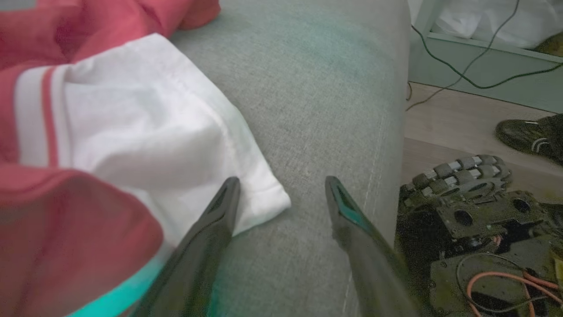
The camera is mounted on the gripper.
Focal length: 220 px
Q: How far off is pixel (71, 42) from whoever took this picture, in inches?
A: 4.9 inches
Q: How far off is pixel (307, 24) from whoever took this picture, in inches?
A: 7.9 inches
Q: How far off is pixel (171, 296) from whoever took this picture, in inches?
A: 2.1 inches
Q: How far off is pixel (308, 101) from whoever took this picture, in inches?
A: 5.4 inches
Q: How far off is pixel (197, 81) from whoever took this picture, in inches?
A: 4.7 inches
Q: How far off is pixel (229, 167) from whoever took this picture, in inches?
A: 4.0 inches
Q: Roughly how far is pixel (308, 101) from pixel (307, 24) in the actual scene, in inches?
A: 4.5 inches
